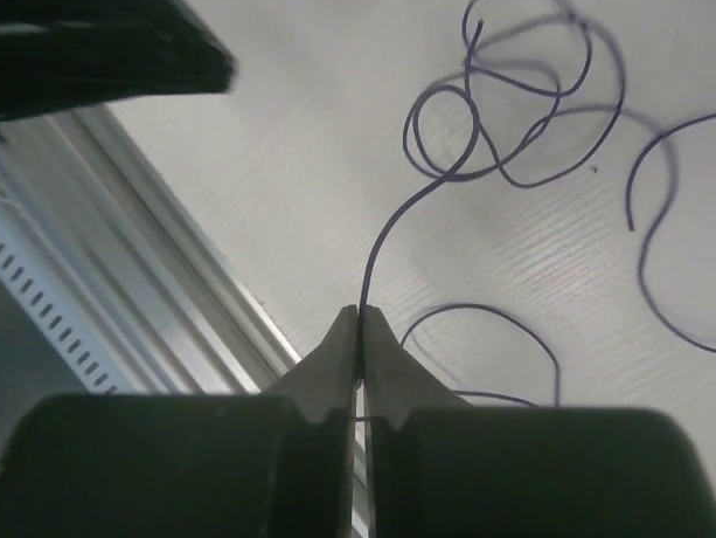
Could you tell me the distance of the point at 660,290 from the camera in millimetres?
222

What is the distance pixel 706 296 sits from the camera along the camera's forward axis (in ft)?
0.712

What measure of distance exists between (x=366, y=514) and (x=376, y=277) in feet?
0.541

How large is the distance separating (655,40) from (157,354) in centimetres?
33.9

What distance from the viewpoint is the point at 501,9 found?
21.5 cm

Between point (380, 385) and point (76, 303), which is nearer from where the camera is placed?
point (380, 385)

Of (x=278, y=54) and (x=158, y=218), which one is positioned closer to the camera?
(x=278, y=54)

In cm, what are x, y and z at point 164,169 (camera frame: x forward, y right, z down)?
(28.5, -12.1, -6.2)

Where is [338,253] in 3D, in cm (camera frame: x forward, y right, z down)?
(26.5, -1.2, -0.9)

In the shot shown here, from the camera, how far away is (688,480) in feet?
0.100

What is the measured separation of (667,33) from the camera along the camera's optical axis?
0.199 meters

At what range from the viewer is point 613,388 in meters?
0.239

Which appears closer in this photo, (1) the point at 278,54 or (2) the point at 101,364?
(1) the point at 278,54

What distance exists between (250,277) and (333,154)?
3.65 inches

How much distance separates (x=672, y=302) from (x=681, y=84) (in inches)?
4.00

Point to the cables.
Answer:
(501,126)

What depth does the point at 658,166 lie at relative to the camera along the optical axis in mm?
211

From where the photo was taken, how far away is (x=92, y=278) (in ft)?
1.047
